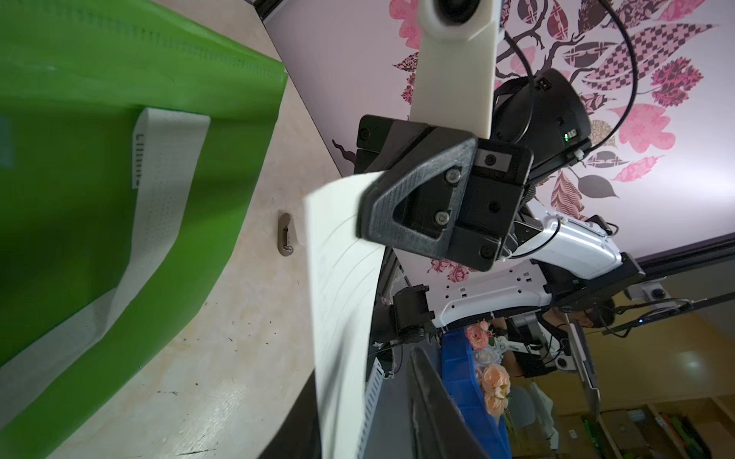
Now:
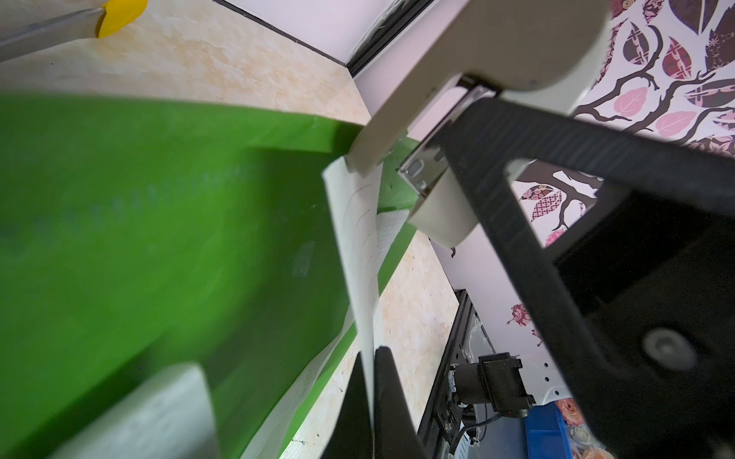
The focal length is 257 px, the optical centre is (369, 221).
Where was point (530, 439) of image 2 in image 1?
[445, 368]
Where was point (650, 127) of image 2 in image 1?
hidden
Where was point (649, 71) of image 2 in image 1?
[537, 31]
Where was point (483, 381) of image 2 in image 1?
[392, 315]
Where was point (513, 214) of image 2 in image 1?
moved
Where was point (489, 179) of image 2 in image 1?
moved
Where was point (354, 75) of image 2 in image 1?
[264, 16]
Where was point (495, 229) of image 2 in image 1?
moved
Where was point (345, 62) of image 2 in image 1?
out of view
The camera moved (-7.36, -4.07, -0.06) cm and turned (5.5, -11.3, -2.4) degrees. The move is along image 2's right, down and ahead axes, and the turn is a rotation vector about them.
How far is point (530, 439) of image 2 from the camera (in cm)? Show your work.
Same point in image 1: (445, 368)
Lens distortion: small, but non-square pixels can throw off triangulation
Depth ≈ 69.0 cm
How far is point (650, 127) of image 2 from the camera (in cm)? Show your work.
Same point in image 1: hidden, so can't triangulate
Depth ≈ 54.0 cm
